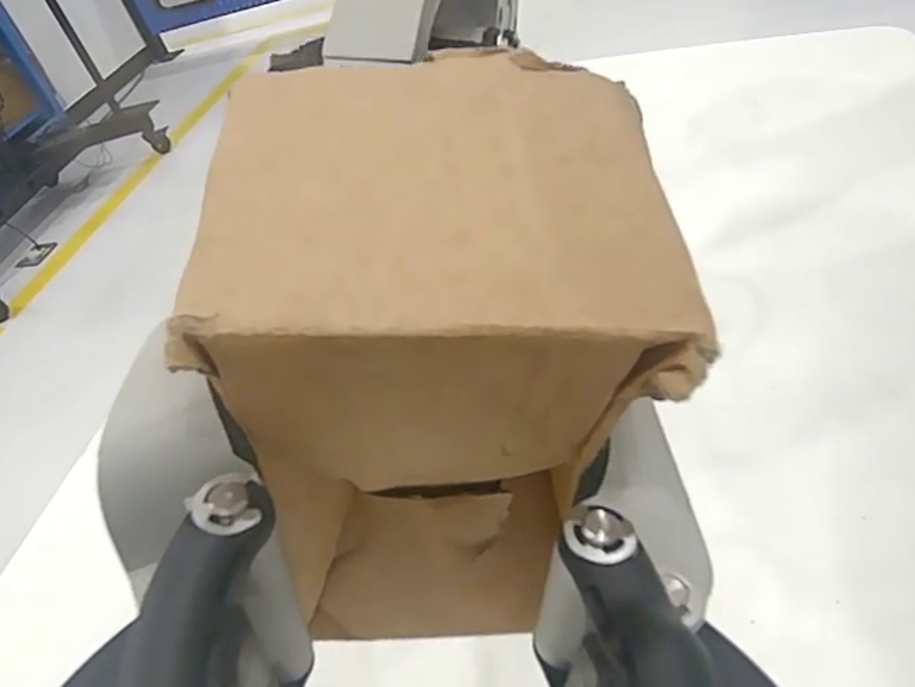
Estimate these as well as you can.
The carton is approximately 2.4 in in width.
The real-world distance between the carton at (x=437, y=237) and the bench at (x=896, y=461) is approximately 12.6 in.
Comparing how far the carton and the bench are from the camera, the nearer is the carton.
